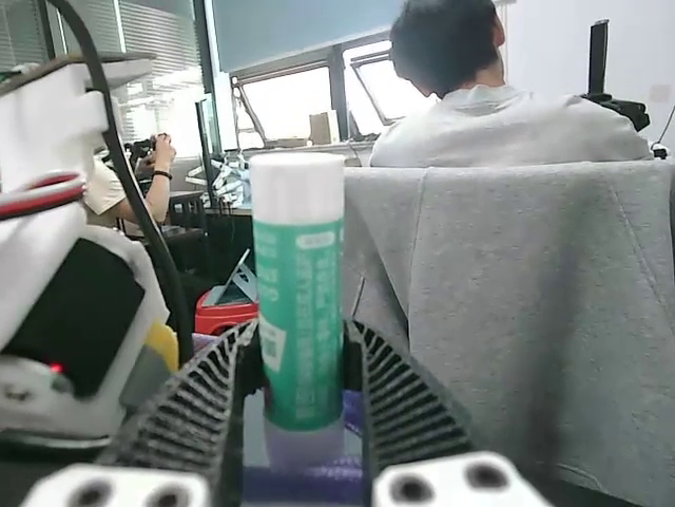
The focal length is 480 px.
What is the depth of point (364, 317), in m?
0.58
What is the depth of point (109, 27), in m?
2.71
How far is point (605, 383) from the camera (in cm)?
47.4
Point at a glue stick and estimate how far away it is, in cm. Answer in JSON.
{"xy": [296, 187], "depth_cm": 10.1}
